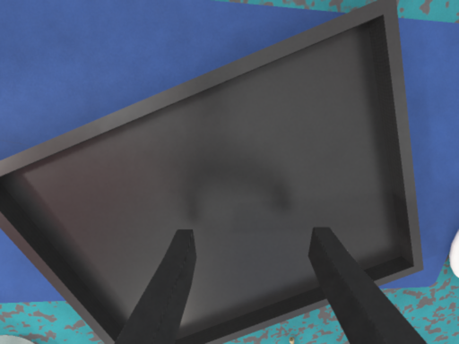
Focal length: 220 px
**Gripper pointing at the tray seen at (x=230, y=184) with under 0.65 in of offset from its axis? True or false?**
False.

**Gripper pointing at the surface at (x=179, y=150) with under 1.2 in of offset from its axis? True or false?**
False.

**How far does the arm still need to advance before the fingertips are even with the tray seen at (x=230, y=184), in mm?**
30 mm.

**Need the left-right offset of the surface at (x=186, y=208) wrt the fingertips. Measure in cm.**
4.4 cm left.

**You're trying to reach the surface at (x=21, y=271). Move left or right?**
Left.

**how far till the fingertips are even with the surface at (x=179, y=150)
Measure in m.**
0.029 m.

